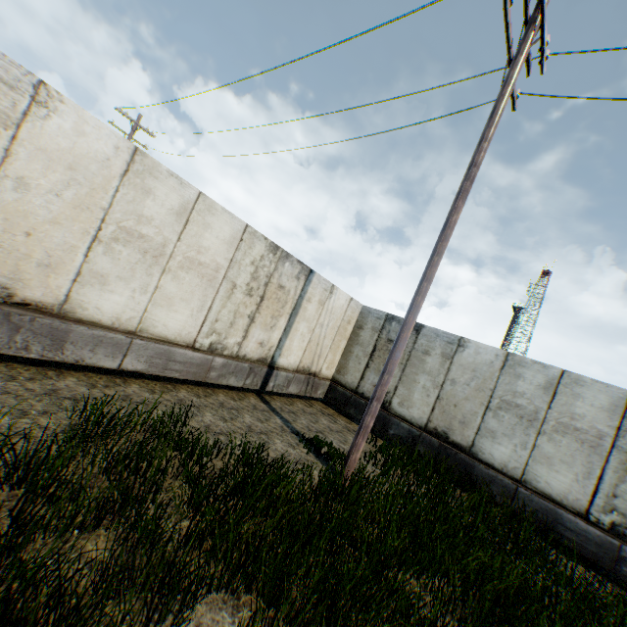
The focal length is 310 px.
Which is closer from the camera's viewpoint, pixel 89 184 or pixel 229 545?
pixel 229 545

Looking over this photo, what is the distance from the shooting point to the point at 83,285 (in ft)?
16.4

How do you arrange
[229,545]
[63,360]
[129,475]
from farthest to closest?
[63,360], [129,475], [229,545]

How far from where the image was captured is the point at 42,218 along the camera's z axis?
14.5 ft

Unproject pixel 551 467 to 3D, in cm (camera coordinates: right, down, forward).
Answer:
(550, 357, 726)

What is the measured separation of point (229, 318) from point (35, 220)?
374 centimetres

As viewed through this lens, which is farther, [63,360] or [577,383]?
[577,383]

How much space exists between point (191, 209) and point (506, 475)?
30.7 feet

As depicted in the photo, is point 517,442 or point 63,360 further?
point 517,442

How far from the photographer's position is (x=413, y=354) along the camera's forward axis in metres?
9.80

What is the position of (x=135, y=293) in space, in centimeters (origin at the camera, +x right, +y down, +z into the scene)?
(-317, -36, 559)

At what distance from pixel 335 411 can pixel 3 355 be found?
8.48 meters

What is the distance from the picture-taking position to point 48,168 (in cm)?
431

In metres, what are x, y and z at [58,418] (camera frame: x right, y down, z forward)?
(-3.14, 1.30, 3.86)

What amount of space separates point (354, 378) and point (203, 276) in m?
6.36

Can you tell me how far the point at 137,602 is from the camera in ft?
7.23

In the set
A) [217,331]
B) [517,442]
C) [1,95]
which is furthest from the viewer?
[517,442]

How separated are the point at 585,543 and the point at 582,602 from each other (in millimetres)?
3430

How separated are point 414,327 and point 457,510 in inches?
216

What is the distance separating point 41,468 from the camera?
2.48 m

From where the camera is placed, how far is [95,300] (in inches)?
204

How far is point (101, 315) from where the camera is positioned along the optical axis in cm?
530

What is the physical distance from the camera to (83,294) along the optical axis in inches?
198
